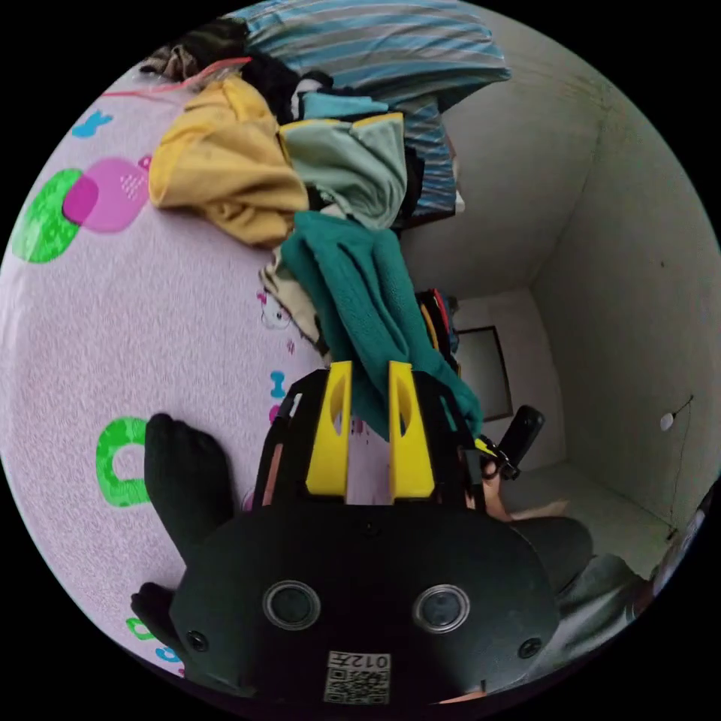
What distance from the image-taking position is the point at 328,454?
0.241ft

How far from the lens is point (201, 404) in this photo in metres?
0.193

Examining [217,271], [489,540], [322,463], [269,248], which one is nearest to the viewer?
[489,540]

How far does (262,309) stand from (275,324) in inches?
1.29

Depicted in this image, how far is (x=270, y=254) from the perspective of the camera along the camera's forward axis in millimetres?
331

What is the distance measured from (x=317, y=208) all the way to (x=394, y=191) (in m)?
0.217

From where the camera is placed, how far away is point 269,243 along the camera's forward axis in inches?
11.52

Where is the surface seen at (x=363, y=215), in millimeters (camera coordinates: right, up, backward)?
(-3, 399, -475)

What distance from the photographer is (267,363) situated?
302 mm

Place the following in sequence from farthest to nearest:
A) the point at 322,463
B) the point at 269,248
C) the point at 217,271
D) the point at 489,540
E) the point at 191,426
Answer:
the point at 269,248 > the point at 217,271 > the point at 191,426 > the point at 322,463 > the point at 489,540

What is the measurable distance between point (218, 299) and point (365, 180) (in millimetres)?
417

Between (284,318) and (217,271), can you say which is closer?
(217,271)

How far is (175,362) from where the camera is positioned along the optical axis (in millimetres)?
172

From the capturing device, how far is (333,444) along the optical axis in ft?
0.254

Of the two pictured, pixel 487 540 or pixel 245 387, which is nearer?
pixel 487 540

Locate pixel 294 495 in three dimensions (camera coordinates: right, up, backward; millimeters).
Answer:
(-23, -42, -60)

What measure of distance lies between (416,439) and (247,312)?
0.298 metres

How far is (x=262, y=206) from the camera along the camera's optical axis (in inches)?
8.94

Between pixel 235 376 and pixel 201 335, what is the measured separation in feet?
0.223

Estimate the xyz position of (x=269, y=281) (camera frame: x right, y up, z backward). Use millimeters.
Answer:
(-155, 143, -313)

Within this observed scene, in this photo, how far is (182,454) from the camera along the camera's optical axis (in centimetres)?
14.0

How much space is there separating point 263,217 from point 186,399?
26.7 cm

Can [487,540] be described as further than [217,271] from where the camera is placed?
No
